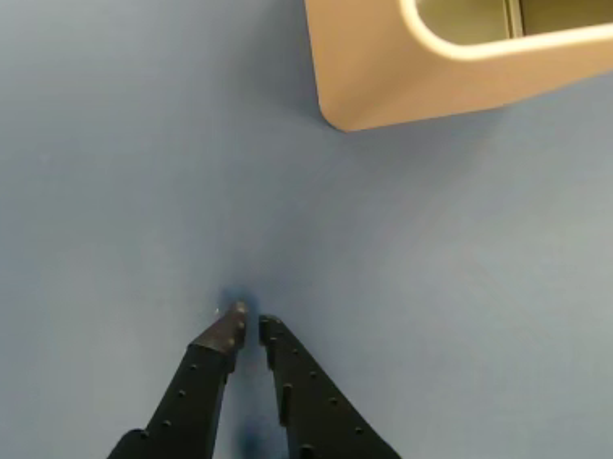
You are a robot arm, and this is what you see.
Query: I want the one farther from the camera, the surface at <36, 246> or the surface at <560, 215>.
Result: surface at <560, 215>
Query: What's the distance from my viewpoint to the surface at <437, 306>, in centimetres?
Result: 16.0
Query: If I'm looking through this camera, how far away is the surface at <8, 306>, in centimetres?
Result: 13.4
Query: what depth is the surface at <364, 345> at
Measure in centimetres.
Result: 15.6
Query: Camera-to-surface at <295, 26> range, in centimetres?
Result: 14.8
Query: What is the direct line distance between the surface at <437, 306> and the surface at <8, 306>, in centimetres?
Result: 16.3
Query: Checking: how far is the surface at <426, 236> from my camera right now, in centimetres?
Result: 15.9
